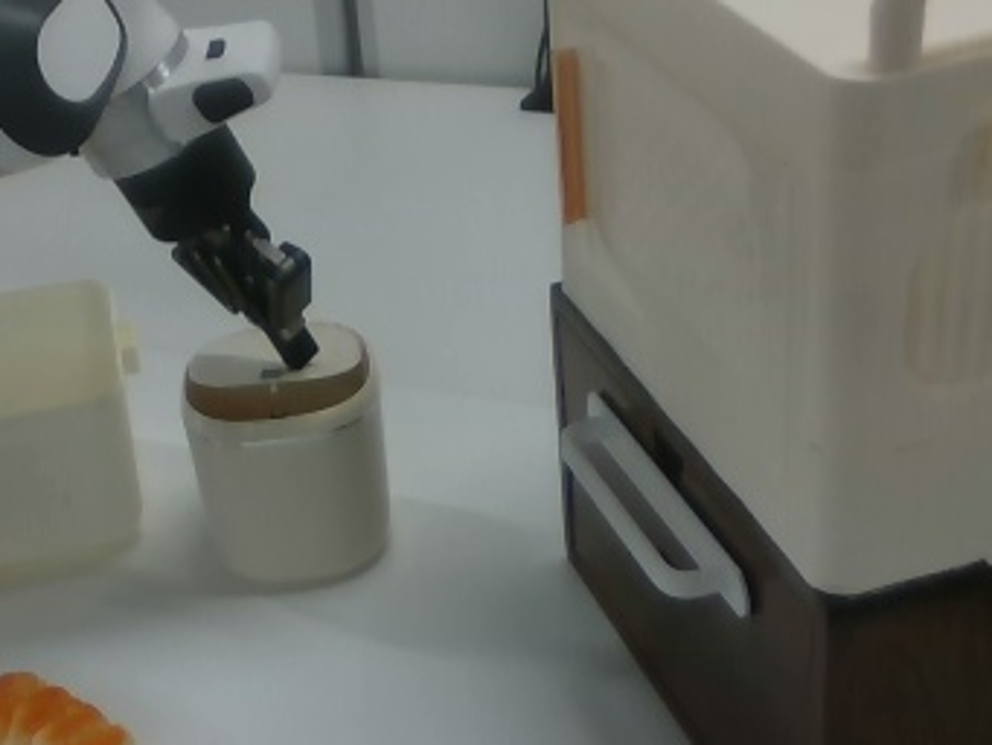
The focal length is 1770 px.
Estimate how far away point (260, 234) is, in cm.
104.6
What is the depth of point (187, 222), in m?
1.03
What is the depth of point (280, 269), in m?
1.03
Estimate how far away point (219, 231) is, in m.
1.04
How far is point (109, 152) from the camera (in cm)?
99.7
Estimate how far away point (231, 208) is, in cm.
103.1
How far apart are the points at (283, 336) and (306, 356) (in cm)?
2.0
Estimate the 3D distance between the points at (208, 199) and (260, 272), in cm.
6.3
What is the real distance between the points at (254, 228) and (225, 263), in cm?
3.0
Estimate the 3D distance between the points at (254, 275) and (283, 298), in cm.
2.8
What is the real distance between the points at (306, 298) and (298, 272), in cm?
3.9
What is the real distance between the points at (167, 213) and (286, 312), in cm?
9.7
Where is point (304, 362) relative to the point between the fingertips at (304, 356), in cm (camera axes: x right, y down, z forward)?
0.0, 0.5, -1.4
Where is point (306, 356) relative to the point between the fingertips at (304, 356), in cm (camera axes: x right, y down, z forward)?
0.2, 0.1, -1.6
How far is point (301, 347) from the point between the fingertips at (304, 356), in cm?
2.1
